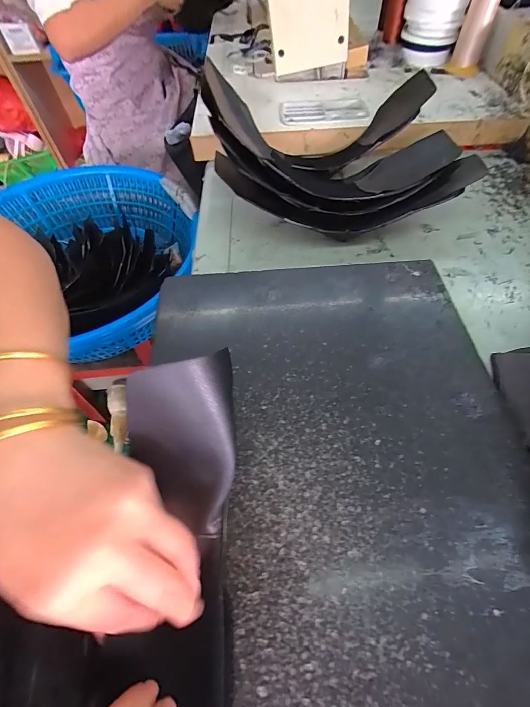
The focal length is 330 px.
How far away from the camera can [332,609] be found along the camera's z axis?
0.631ft

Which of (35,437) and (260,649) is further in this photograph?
(260,649)

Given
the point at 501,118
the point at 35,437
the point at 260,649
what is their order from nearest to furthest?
the point at 35,437 < the point at 260,649 < the point at 501,118

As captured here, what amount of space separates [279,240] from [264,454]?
298 mm

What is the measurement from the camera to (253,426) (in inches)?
10.29

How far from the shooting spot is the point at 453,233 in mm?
435

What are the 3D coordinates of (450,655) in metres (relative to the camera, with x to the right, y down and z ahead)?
(0.106, 0.173, 0.177)

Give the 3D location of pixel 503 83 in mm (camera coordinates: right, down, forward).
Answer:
(428, -480, 586)

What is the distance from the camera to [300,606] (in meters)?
0.194

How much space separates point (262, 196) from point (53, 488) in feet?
1.264

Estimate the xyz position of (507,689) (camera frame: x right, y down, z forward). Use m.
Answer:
(0.133, 0.185, 0.168)

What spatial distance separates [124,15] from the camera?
0.819m

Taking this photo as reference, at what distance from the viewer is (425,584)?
19.7cm

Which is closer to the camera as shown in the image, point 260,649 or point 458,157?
point 260,649

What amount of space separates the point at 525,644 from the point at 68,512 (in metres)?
0.257

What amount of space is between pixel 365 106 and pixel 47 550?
69.9 centimetres

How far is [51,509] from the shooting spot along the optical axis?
0.142m

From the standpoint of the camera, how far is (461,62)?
62.5 centimetres

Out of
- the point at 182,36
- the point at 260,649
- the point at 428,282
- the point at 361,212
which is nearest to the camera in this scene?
the point at 260,649

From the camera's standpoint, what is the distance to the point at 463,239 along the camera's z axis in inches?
16.80

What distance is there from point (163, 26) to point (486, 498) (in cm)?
191.2

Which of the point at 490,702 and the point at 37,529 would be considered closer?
the point at 37,529

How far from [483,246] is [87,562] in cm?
51.0
